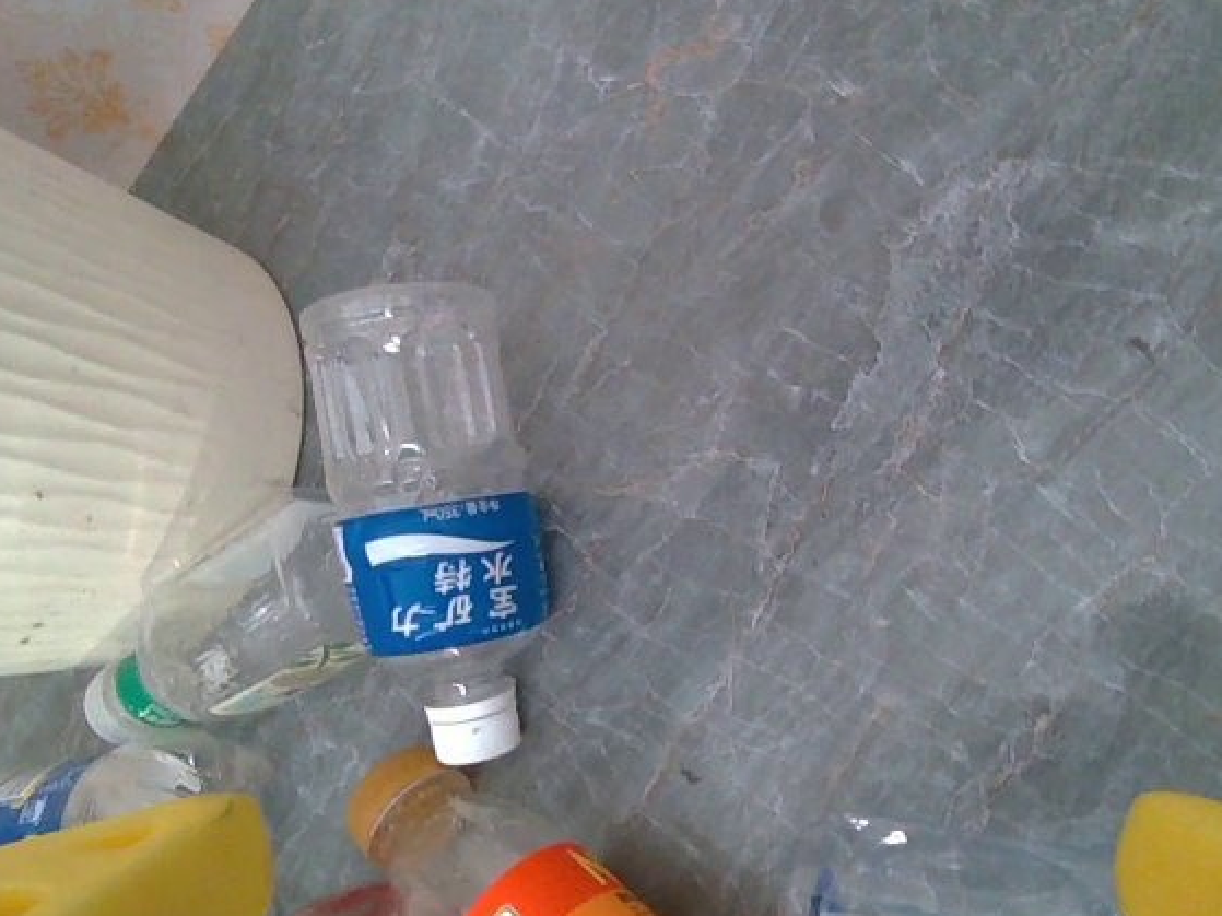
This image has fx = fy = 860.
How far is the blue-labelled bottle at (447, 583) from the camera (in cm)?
28.2
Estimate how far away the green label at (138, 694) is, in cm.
35.5
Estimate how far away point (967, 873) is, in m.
0.235
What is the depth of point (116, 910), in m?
0.070
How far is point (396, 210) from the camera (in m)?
0.384
